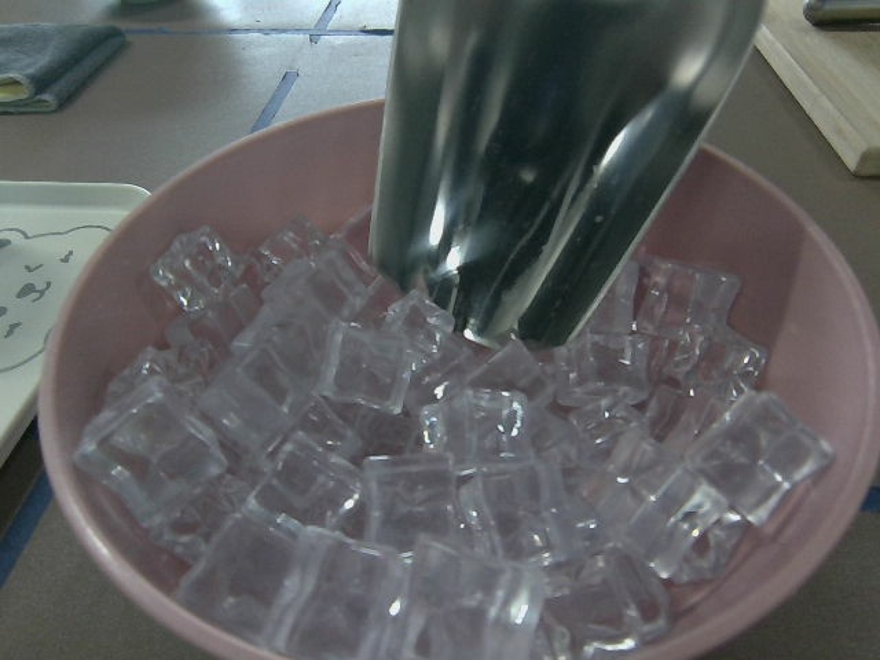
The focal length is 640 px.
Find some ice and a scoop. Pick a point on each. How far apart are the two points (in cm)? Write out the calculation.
Ice: at (756, 453), depth ~ 14.6 cm
Scoop: at (542, 127), depth ~ 17.3 cm
Gap in the image plane ~ 9.5 cm
Depth gap = 17.3 - 14.6 = 2.7 cm
Straight-line distance = sqrt(gap in the image plane**2 + depth gap**2) = sqrt(9.5**2 + 2.7**2) = 9.9 cm
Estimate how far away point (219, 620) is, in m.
0.113
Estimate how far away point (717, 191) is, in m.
0.203
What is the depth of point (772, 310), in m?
0.186
